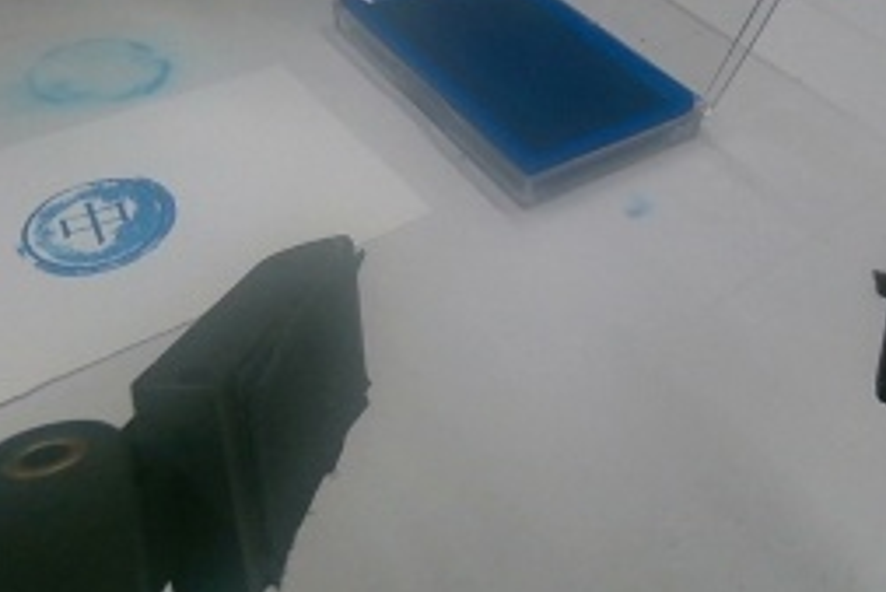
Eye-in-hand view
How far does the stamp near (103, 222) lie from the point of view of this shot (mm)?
Around 232 mm.
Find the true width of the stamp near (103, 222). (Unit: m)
Approximately 0.042 m.
